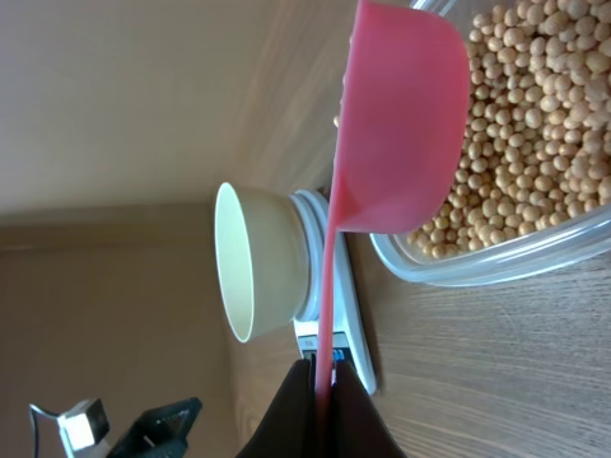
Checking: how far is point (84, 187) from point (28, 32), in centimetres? 52.3cm
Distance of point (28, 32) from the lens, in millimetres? 524mm
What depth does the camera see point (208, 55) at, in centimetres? 62.1cm
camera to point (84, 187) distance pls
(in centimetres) 99.4cm
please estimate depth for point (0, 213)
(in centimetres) 104.6cm
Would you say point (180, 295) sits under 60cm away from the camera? no
